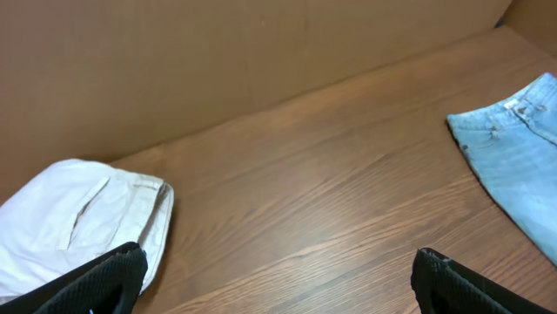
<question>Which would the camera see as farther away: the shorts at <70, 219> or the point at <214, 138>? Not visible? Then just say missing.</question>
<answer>As for the shorts at <70, 219> and the point at <214, 138>, the farther away is the point at <214, 138>.</answer>
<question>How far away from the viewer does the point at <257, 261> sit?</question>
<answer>From the lens, the point at <257, 261> is about 21.7 inches away.</answer>
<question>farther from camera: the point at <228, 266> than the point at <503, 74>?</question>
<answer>nope</answer>
